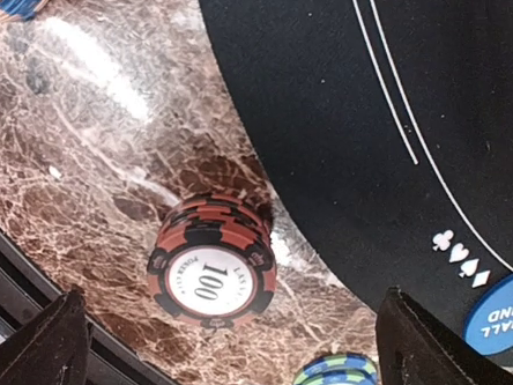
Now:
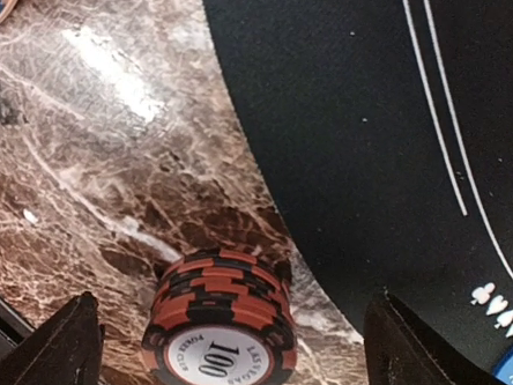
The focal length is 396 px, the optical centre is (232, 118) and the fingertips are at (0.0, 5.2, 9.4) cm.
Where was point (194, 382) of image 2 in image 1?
[191, 306]
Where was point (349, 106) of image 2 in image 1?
[310, 71]
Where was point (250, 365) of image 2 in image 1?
[237, 287]
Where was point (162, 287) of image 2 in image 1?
[164, 225]
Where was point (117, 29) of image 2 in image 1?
[131, 15]
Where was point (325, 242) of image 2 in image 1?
[297, 185]
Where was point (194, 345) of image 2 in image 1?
[190, 267]
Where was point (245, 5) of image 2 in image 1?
out of view
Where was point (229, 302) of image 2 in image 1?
[218, 225]
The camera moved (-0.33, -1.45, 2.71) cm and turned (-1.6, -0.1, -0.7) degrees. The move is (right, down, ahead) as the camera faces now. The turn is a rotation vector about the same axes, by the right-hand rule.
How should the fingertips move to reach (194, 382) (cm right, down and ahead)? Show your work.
Match in image 1: (191, 306)
Lens distortion: too large to triangulate
Depth by eye ≈ 8.9 cm
Right of the camera ≈ -1.0 cm
Down from the camera ≈ 7.0 cm
Offset = (right, down, depth) − fingertips = (-1.0, 7.0, 8.9) − (0.0, 5.2, 9.4) = (-1.0, 1.8, -0.5) cm
If I closed now, would that point be between the fingertips? maybe
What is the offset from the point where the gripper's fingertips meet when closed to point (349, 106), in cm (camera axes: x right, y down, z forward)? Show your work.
Match in image 1: (310, 71)
Lens distortion: small
Corrected for the turn = (310, 71) rotated by (1.6, 0.1, 0.7) degrees = (312, 61)
Parallax in y = 61 − 106 = -45 px
Pixels from centre = 61 − 118 = -57 px
Depth = (focal length × move down − pixels from centre × move ahead) / parallax = (396 × (-1.45) − (-57) × 2.71) / (-45) = (-574.2 − (-154.47)) / (-45) = -419.73 / (-45) = 9.3 cm
Right of the camera = (x − centre x) × depth / focal length = (349 − 232) × 9.3 / 396 = 2.7 cm
Down from the camera = (y − centre y) × depth / focal length = (106 − 118) × 9.3 / 396 = -0.3 cm
Offset = (right, down, depth) − fingertips = (2.7, -0.3, 9.3) − (0.0, 5.2, 9.4) = (2.7, -5.5, -0.1) cm
If I closed now, would that point be between the fingertips? no
